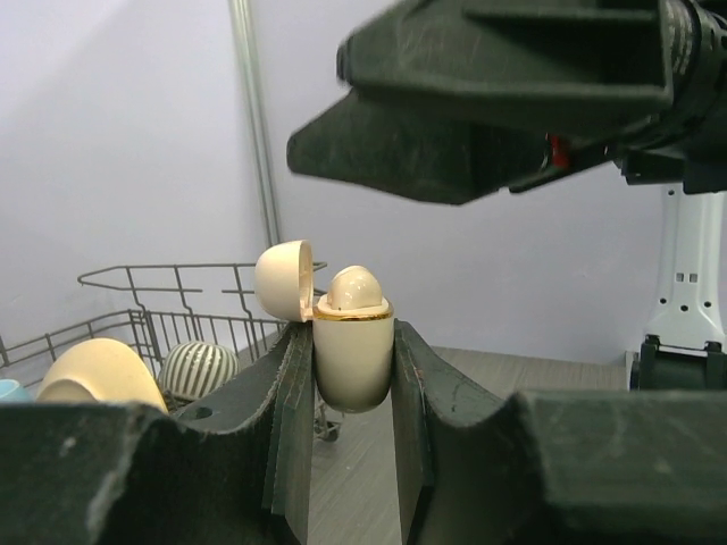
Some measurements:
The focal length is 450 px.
Say whether the surface at x=58, y=127 sits closer to the lens than the surface at x=517, y=97 does.
A: No B: Yes
A: No
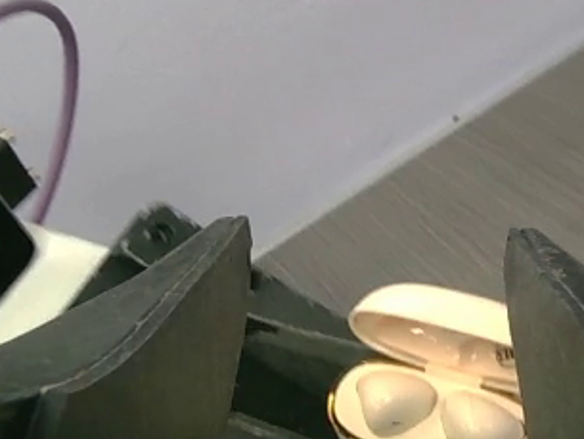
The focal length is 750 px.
Say whether the surface at x=420, y=123 sits closer to the lens than the surface at x=496, y=376 does.
A: No B: Yes
A: No
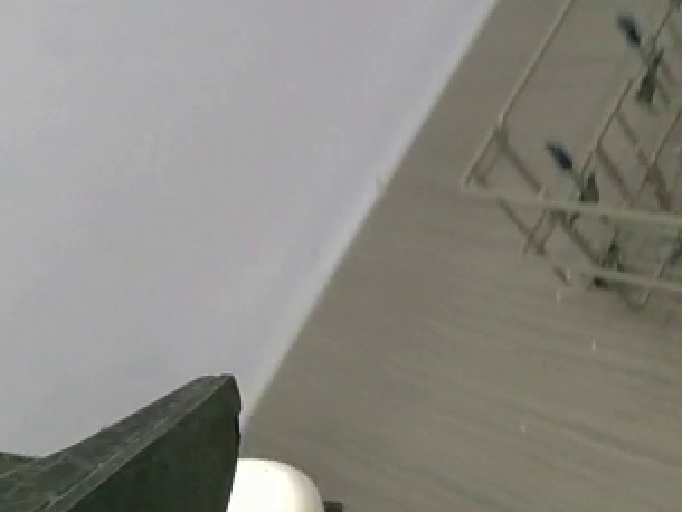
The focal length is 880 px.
Say whether the surface at x=121, y=32 sits closer to the lens than the surface at x=25, y=475 does.
A: Yes B: No
B: No
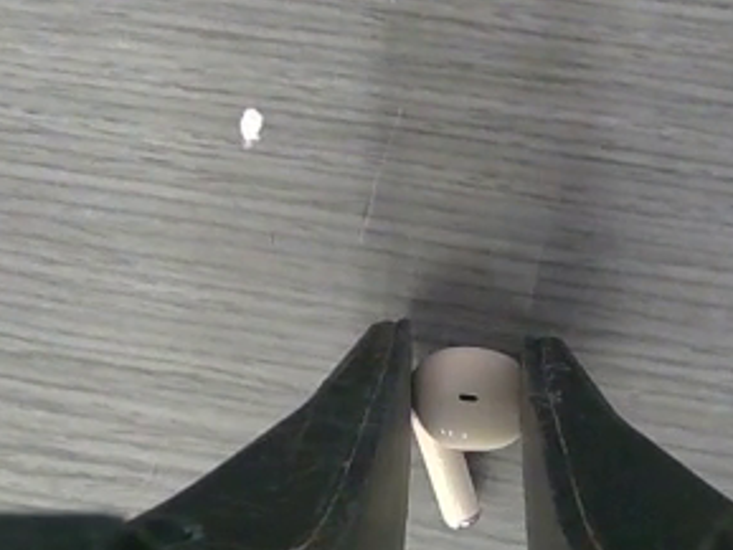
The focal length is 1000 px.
Say whether the surface at x=386, y=247 sits closer to the lens than the surface at x=265, y=515 does.
A: No B: Yes
A: No
